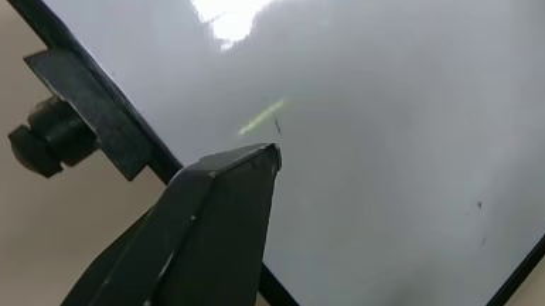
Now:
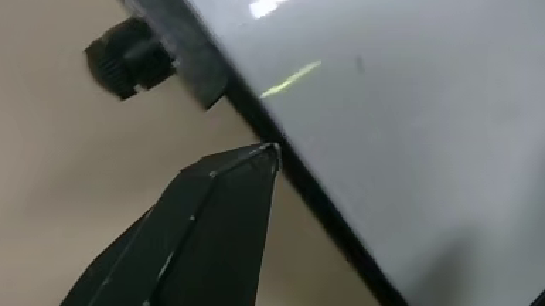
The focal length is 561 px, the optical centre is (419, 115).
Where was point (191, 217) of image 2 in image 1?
on the gripper
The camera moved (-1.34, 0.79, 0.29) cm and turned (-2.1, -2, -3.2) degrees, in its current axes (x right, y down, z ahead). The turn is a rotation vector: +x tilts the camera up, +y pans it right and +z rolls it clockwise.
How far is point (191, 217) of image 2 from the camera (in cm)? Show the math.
In image 1: it moves with the camera, so can't triangulate
Depth ≈ 6.8 cm
